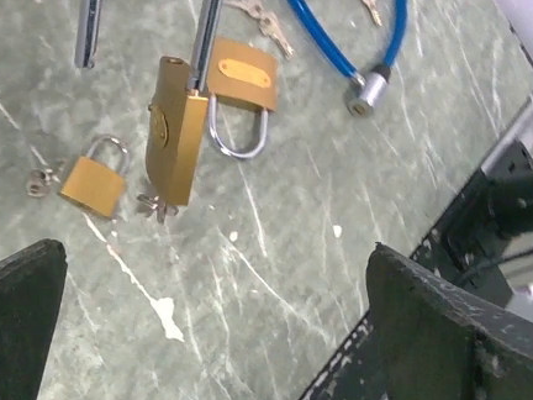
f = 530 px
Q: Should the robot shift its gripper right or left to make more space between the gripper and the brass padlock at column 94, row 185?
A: right
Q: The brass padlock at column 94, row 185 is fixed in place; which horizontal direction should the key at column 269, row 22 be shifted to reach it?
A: left
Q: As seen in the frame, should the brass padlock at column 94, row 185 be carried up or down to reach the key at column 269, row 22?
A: up
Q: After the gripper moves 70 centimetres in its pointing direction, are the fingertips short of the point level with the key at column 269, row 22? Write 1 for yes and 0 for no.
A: 0
